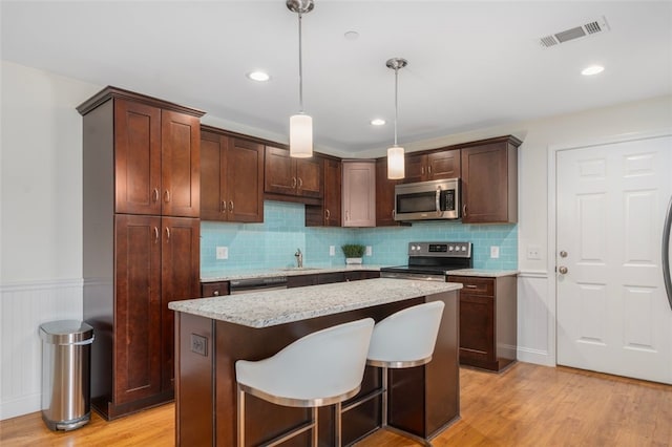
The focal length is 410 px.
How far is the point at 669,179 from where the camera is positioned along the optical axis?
3.47m

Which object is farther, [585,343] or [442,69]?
[585,343]

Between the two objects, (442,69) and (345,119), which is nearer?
(442,69)

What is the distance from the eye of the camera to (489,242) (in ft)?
14.6

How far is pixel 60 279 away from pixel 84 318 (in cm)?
34

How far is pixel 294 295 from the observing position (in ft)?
7.35

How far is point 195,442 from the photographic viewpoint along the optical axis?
1867 mm

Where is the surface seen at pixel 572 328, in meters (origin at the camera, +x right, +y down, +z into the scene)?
(2.26, 1.01, 3.95)

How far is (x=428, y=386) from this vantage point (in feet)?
8.25

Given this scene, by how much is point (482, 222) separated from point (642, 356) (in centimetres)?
176

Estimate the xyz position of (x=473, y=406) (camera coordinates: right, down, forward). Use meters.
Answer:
(1.00, 1.34, 3.03)

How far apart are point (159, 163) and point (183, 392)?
1753mm

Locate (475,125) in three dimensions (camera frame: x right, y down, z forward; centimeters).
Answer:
(148, -105, 441)

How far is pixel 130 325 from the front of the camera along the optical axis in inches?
113

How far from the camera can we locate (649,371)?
355 centimetres

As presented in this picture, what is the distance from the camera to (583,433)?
260cm

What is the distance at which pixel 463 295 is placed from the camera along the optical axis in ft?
13.1

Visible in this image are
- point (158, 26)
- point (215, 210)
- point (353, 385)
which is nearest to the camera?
point (353, 385)

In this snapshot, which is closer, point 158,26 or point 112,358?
point 158,26

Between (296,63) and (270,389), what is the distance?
2.14 metres

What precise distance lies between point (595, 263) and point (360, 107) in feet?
8.61

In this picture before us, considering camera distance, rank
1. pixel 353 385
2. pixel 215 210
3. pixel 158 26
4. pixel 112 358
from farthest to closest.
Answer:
1. pixel 215 210
2. pixel 112 358
3. pixel 158 26
4. pixel 353 385

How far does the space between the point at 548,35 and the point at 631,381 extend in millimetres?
3016
